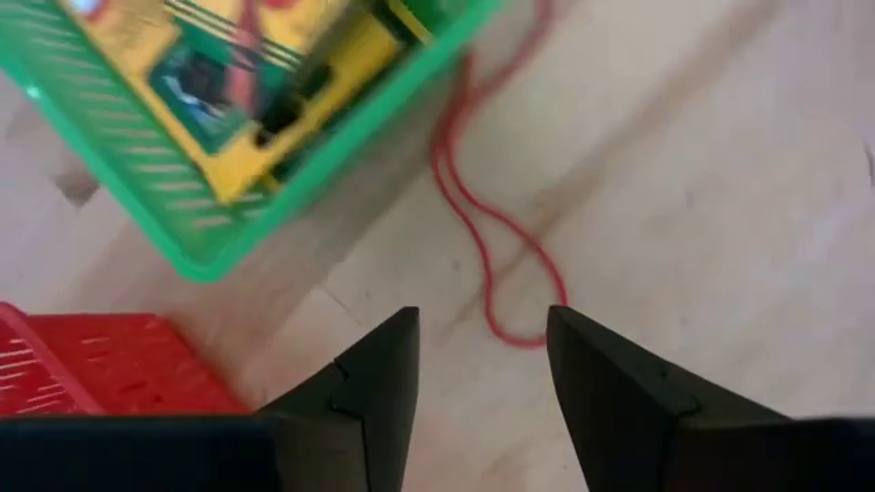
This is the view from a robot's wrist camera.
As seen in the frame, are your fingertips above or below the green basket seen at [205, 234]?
Below
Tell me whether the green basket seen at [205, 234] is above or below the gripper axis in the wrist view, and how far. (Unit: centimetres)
Up by 1.6cm
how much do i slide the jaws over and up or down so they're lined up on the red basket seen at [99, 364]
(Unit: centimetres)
Left by 11.7cm, down by 2.6cm
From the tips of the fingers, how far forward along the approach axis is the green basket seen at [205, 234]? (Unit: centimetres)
2.0cm
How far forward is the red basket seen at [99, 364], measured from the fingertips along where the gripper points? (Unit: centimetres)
1.9cm
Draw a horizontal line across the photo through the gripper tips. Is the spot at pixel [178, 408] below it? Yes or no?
Yes
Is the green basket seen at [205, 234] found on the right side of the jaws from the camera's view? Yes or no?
No
